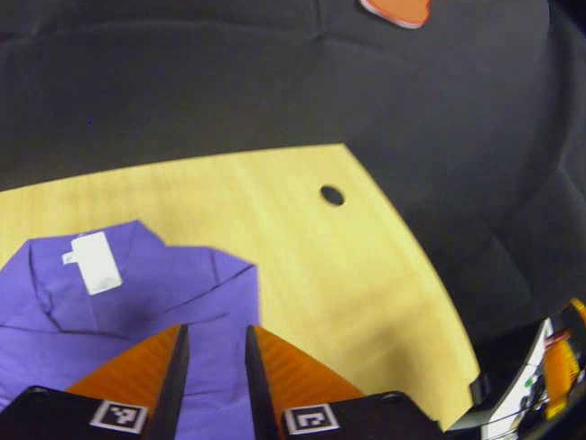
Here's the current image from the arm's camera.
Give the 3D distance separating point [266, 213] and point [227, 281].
roughly 16.3 cm

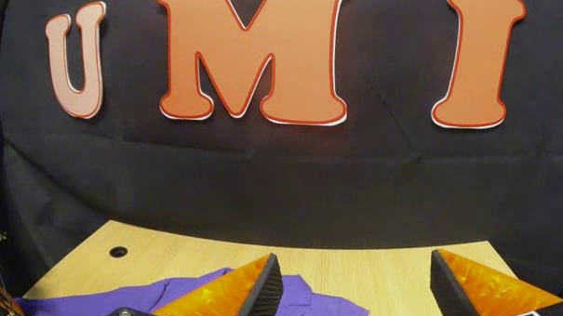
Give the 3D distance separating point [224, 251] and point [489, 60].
roughly 76.9 cm

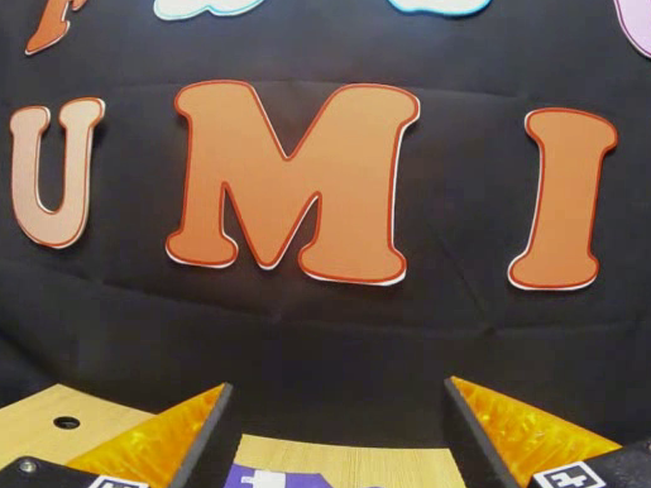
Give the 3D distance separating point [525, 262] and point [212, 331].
roughly 49.9 cm

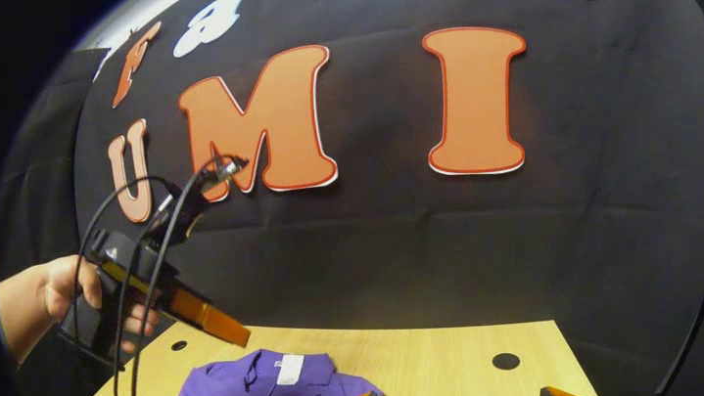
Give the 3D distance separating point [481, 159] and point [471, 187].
roughly 5.9 cm

